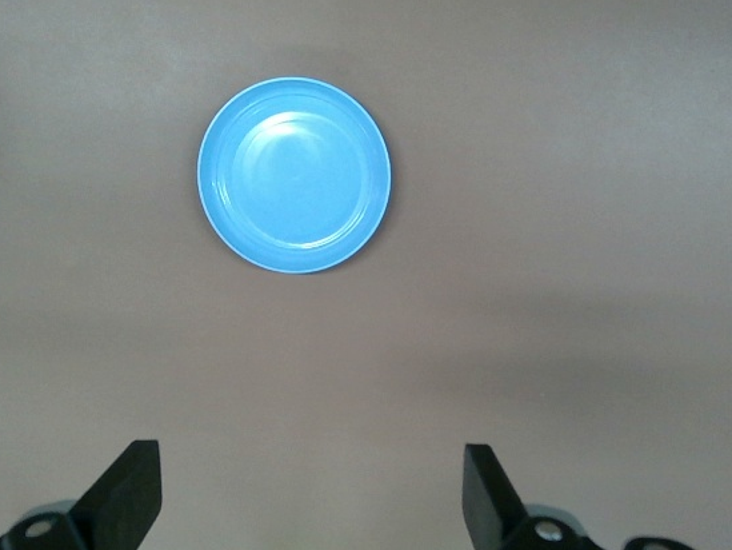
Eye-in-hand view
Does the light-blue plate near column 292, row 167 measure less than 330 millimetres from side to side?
Yes
